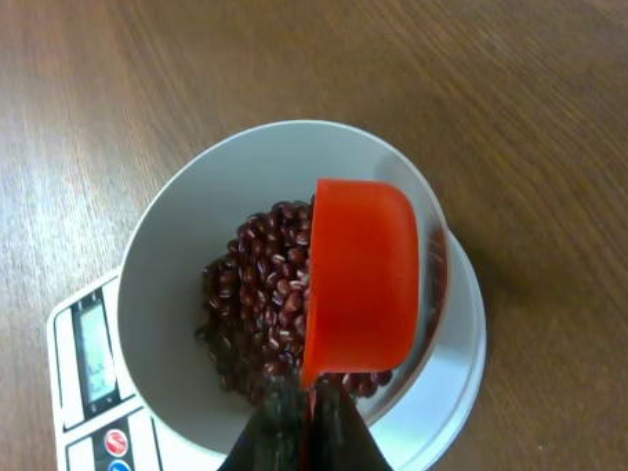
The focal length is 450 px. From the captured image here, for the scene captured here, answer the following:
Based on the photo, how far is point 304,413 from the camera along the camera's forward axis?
78 mm

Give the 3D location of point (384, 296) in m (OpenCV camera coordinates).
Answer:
(0.017, 0.015, 0.109)

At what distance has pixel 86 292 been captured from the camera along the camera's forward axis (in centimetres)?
25.6

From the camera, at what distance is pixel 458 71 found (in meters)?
0.269

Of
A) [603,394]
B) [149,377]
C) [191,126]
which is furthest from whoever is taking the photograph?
[191,126]

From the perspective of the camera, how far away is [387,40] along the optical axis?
294mm

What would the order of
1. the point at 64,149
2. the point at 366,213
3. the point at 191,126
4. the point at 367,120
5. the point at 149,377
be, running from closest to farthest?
the point at 366,213, the point at 149,377, the point at 367,120, the point at 191,126, the point at 64,149

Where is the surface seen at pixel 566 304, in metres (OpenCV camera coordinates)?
(0.114, 0.031, 0.202)

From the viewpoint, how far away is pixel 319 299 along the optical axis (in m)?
0.106

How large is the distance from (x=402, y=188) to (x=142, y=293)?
4.15 inches

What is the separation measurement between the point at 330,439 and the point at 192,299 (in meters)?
0.142

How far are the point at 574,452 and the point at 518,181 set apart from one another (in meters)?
0.126

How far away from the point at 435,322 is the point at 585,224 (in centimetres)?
13.1

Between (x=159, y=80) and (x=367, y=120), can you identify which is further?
(x=159, y=80)

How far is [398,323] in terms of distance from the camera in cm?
11.1

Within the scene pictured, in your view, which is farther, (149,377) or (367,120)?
(367,120)

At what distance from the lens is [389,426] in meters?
0.166

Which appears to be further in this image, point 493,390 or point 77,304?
point 77,304

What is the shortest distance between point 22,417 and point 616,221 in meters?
0.332

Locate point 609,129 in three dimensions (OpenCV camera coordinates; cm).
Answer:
(15.2, -5.5, 22.9)

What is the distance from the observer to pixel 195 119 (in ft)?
1.025

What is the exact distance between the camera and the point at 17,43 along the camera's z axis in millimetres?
417

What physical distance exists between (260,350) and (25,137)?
11.82 inches
